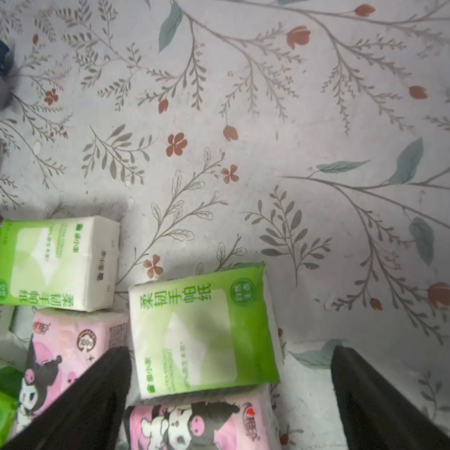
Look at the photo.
If a robot mixed up left and right and fetched what it thought was the right one of the pink pack at <72, 336> and the green pack at <204, 329> in this image, which would it bring, the green pack at <204, 329> or the pink pack at <72, 336>?
(1) the green pack
(2) the pink pack
(2) the pink pack
If the green pack at <204, 329> were stacked directly on top of the pink pack at <72, 336>, which way would the green pack at <204, 329> have to shift sideways in the image: left or right?
(1) left
(2) right
(1) left
